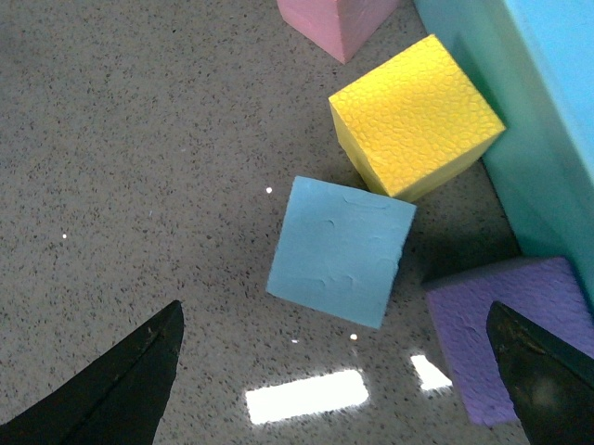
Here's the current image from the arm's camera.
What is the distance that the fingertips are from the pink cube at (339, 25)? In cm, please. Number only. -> 17
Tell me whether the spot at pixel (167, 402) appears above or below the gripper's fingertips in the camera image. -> below
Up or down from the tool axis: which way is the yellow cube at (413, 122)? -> up
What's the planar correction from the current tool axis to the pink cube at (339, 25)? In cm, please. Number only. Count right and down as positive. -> 1, -6
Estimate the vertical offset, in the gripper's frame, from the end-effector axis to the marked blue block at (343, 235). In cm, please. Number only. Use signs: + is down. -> 2
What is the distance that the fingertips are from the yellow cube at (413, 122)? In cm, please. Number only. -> 11
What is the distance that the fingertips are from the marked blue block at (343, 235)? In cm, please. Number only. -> 8
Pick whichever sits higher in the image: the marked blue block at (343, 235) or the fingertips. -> the marked blue block at (343, 235)
